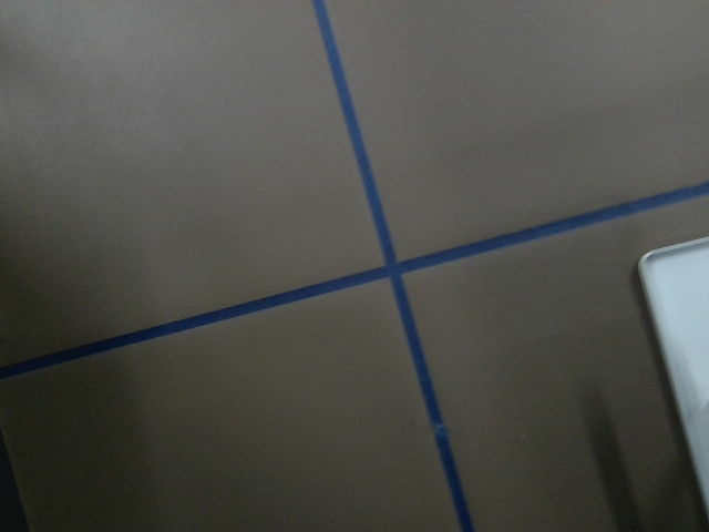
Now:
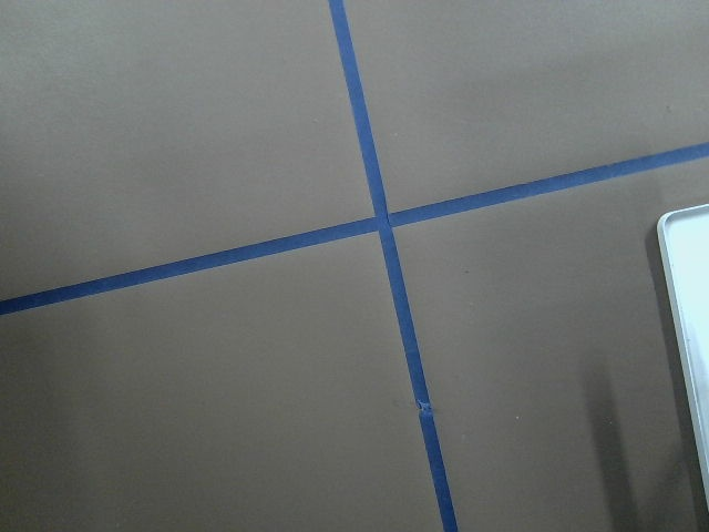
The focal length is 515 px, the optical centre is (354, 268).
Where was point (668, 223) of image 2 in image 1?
[649, 261]
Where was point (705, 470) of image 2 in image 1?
[700, 485]
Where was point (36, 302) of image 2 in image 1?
[114, 346]
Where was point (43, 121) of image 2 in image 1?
[116, 200]
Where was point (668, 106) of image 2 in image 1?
[644, 156]
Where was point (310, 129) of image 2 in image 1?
[329, 194]
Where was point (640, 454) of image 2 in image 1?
[637, 470]
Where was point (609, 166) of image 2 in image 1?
[592, 212]
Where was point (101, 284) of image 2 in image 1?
[165, 330]
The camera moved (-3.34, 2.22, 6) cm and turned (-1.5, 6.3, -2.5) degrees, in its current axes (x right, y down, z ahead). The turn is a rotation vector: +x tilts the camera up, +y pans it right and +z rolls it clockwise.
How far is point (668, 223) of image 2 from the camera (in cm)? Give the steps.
Match in image 1: (649, 261)
Lens distortion: small
With the camera's turn undone = (649, 261) rotated by (1.5, -6.3, 2.5) degrees = (578, 259)
Parallax in x = 578 − 668 = -90 px
Pixels from centre = 578 − 354 = 224 px
Depth = (focal length × move right − pixels from centre × move ahead) / parallax = (515 × (-3.34) − 224 × 6) / (-90) = (-1720.1 − 1344) / (-90) = -3064.1 / (-90) = 34.0 cm
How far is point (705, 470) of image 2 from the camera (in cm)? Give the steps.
Match in image 1: (700, 485)
Lens distortion: small
With the camera's turn undone = (700, 485) rotated by (1.5, -6.3, 2.5) degrees = (612, 469)
Parallax in x = 612 − 705 = -93 px
Pixels from centre = 612 − 354 = 258 px
Depth = (focal length × move right − pixels from centre × move ahead) / parallax = (515 × (-3.34) − 258 × 6) / (-93) = (-1720.1 − 1548) / (-93) = -3268.1 / (-93) = 35.1 cm
